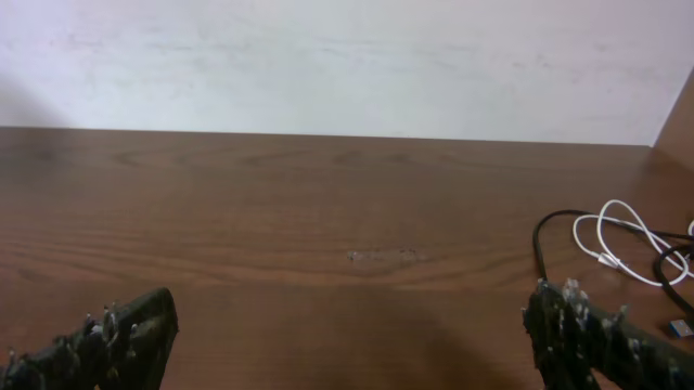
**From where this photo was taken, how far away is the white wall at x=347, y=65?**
55.2 centimetres.

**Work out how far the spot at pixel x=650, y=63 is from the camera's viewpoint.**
54.0 centimetres.

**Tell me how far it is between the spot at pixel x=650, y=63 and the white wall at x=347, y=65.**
46.8 centimetres.

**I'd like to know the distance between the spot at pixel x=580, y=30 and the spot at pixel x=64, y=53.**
79.3 centimetres.

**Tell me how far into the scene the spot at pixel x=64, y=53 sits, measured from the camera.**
54.9 centimetres.

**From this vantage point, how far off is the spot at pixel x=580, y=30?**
51.7 centimetres.

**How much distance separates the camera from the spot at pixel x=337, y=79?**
56.3 centimetres.

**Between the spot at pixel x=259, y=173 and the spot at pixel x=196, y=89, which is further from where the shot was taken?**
The spot at pixel x=196, y=89.

